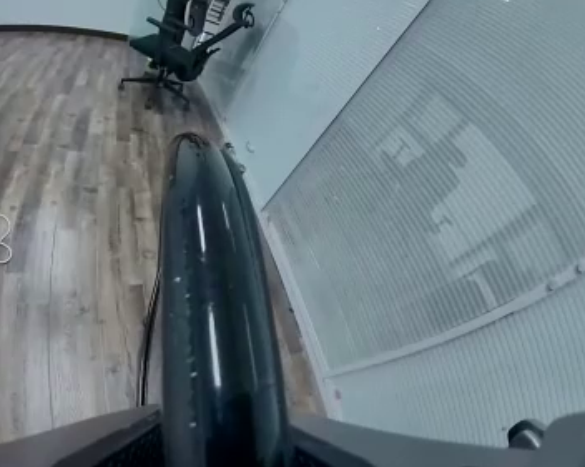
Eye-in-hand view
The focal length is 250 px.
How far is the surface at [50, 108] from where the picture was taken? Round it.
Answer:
Roughly 49 in
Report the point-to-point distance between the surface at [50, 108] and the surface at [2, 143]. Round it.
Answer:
Roughly 21 in
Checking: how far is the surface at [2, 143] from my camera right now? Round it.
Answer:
Roughly 34 in
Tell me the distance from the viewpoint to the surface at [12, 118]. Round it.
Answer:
Roughly 39 in
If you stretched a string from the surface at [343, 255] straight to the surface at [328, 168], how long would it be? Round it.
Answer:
Roughly 18 in
